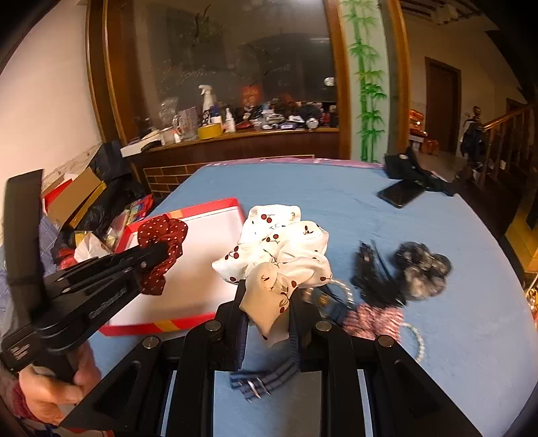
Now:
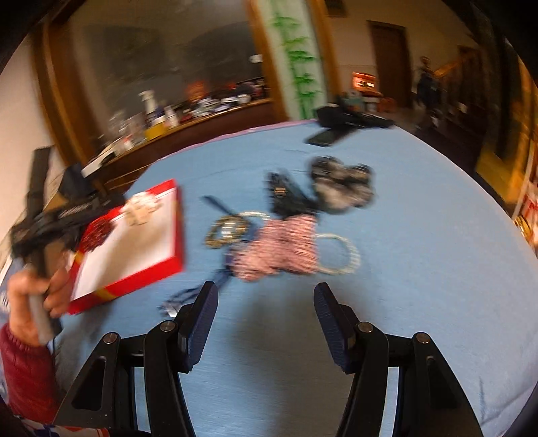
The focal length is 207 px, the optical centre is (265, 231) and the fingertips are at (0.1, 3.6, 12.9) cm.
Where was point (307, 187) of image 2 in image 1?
[388, 262]
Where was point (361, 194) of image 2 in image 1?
[437, 287]
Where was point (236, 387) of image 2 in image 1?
out of view
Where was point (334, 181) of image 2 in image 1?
[421, 272]
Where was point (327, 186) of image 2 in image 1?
[416, 276]
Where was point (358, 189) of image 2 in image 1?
[436, 282]
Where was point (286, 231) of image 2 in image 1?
[385, 328]
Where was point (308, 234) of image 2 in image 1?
[398, 330]
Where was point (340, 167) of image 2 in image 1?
[428, 258]
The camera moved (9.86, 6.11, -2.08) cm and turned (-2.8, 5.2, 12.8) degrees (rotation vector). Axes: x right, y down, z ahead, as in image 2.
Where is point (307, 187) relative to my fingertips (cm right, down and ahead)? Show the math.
Same point in image 1: (388, 262)
Lens distortion: too large to triangulate
Estimated depth ≈ 32.9 cm
Right of the camera ≈ 7.0 cm
Down from the camera ≈ -7.3 cm
From the fingertips = (right, down, depth) − fingertips = (7.0, -7.3, 32.9) − (0.1, 3.6, 12.9) = (6.9, -10.9, 20.0) cm
Would closing now pinch that exact spot? no
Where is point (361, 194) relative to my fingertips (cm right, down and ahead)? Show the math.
Same point in image 1: (437, 287)
Lens distortion: too large to triangulate
Estimated depth ≈ 24.6 cm
Right of the camera ≈ 12.5 cm
Down from the camera ≈ -4.9 cm
From the fingertips = (right, down, depth) − fingertips = (12.5, -4.9, 24.6) − (0.1, 3.6, 12.9) = (12.4, -8.5, 11.7) cm
Would closing now pinch that exact spot? no
